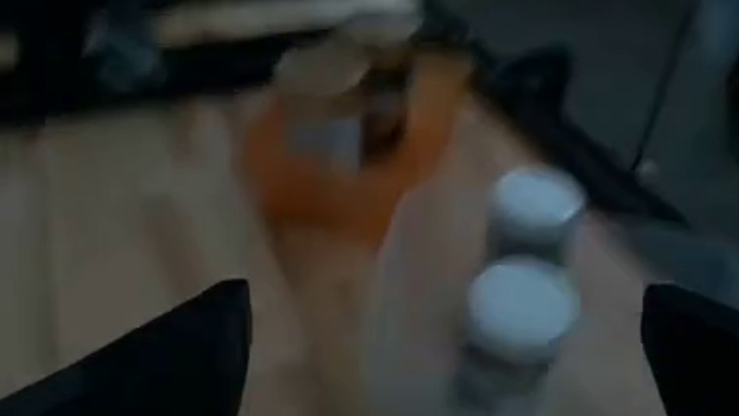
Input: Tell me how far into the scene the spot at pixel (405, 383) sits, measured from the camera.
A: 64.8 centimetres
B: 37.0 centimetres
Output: B
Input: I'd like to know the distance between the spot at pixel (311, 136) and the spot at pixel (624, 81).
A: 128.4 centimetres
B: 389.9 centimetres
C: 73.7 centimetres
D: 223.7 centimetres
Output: D
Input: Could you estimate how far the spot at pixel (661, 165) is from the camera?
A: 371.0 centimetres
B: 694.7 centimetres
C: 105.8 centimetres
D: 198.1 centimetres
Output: D
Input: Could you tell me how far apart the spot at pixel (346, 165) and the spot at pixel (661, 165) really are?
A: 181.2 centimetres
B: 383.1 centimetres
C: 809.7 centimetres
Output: A
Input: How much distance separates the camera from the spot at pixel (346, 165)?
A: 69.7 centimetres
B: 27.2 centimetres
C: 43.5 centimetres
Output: C
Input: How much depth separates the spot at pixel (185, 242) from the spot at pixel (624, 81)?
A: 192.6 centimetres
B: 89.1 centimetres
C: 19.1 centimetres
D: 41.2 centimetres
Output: A
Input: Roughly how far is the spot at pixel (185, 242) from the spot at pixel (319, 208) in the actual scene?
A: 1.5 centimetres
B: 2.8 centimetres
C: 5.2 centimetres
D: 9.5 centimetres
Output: D
